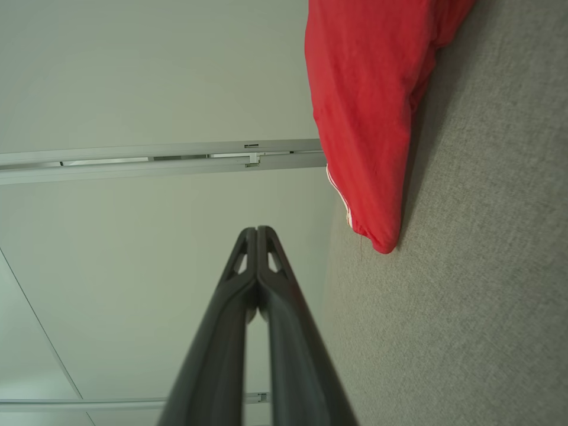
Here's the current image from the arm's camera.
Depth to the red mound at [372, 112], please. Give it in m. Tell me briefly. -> Close to 0.189m.
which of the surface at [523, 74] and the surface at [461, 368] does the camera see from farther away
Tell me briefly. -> The surface at [461, 368] is further.
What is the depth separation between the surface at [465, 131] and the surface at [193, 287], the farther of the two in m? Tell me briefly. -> Around 0.623m deeper.
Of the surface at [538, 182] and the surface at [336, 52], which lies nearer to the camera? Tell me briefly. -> It's the surface at [538, 182].
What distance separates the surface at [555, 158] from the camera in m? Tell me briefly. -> About 0.134m.
